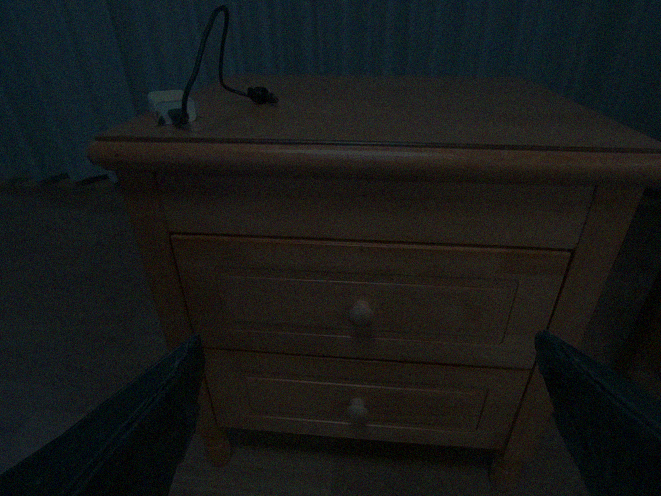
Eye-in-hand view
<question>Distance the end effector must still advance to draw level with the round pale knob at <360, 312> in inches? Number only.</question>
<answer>9.5</answer>
